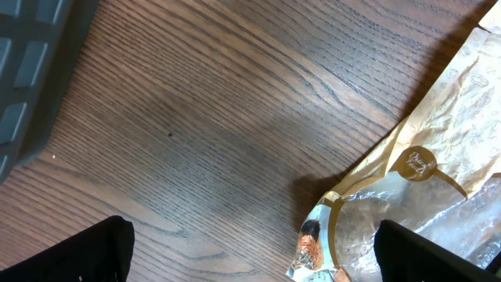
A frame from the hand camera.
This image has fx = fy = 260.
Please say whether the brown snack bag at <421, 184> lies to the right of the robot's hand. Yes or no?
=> Yes.
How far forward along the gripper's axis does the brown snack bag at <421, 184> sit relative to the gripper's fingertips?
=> The brown snack bag at <421, 184> is 61 millimetres ahead.
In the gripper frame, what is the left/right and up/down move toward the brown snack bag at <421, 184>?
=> In the end effector's frame, pointing the fingers straight at the brown snack bag at <421, 184> calls for a shift of 108 millimetres right and 23 millimetres down.
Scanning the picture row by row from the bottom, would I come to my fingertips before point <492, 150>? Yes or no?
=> Yes.
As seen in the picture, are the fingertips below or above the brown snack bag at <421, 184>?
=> In the picture, the fingertips are below the brown snack bag at <421, 184>.
